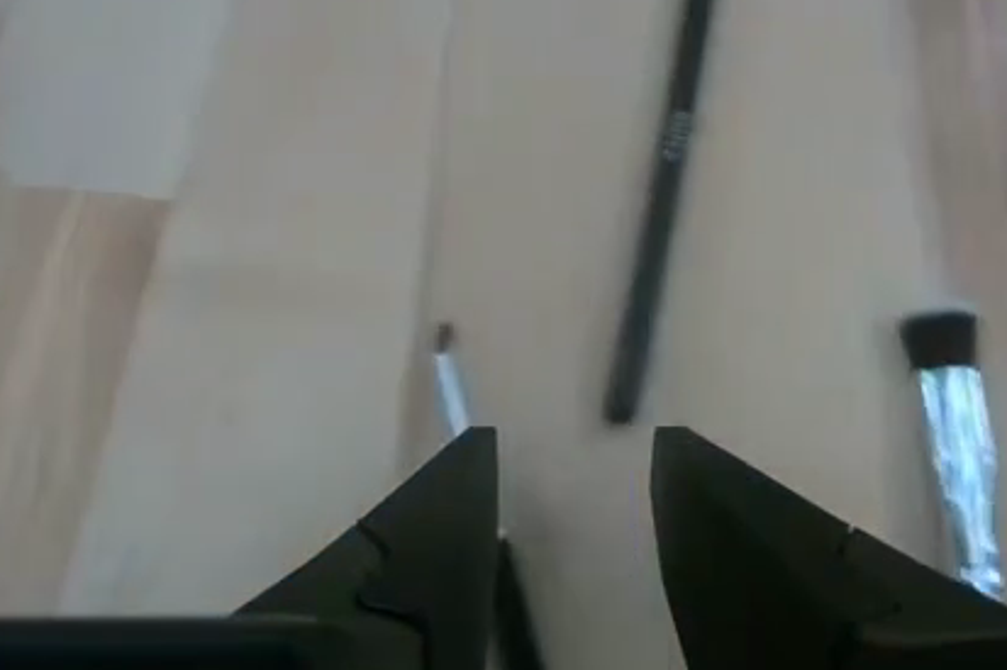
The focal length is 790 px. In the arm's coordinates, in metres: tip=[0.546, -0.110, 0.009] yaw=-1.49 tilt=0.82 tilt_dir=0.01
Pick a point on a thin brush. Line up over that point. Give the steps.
Thin brush: at (457, 403)
Where the gripper would land: (577, 489)
Offset right in the image ≈ -0.019 m
Offset up in the image ≈ 0.013 m
Image right, in the arm's axes = (cos(yaw), sin(yaw)) = (cos(-1.49), sin(-1.49)) = (0.081, -0.997)
Image up, in the arm's axes = (-sin(yaw), cos(yaw)) = (0.997, 0.081)
Move = offset right × image right + offset up × image up = -0.019 × (0.081, -0.997) + 0.013 × (0.997, 0.081) = (0.011, 0.020) m
New position = tip + move = (0.546, -0.110) + (0.011, 0.020) = (0.557, -0.090) m
Length of the move = √(0.011² + 0.020²) = 0.023 m
Lined up to begin with (within 0.02 m)? 0.023 ≥ 0.02, so no
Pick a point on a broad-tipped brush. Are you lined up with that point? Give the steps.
Broad-tipped brush: at (949, 430)
Where the gripper would land: (577, 489)
Offset right in the image ≈ 0.061 m
Offset up in the image ≈ 0.010 m
Image right, in the arm's axes = (cos(yaw), sin(yaw)) = (cos(-1.49), sin(-1.49)) = (0.081, -0.997)
Image up, in the arm's axes = (-sin(yaw), cos(yaw)) = (0.997, 0.081)
Move = offset right × image right + offset up × image up = 0.061 × (0.081, -0.997) + 0.010 × (0.997, 0.081) = (0.015, -0.060) m
New position = tip + move = (0.546, -0.110) + (0.015, -0.060) = (0.561, -0.170) m
Length of the move = √(0.015² + (-0.060)²) = 0.062 m
Lined up (within 0.02 m)? 0.062 ≥ 0.02, so no
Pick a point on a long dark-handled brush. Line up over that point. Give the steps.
Long dark-handled brush: at (664, 152)
Where the gripper would land: (577, 489)
Offset right in the image ≈ 0.018 m
Offset up in the image ≈ 0.063 m
Image right, in the arm's axes = (cos(yaw), sin(yaw)) = (cos(-1.49), sin(-1.49)) = (0.081, -0.997)
Image up, in the arm's axes = (-sin(yaw), cos(yaw)) = (0.997, 0.081)
Move = offset right × image right + offset up × image up = 0.018 × (0.081, -0.997) + 0.063 × (0.997, 0.081) = (0.064, -0.013) m
New position = tip + move = (0.546, -0.110) + (0.064, -0.013) = (0.610, -0.123) m
Length of the move = √(0.064² + (-0.013)²) = 0.065 m
Lined up to begin with (within 0.02 m)? 0.065 ≥ 0.02, so no
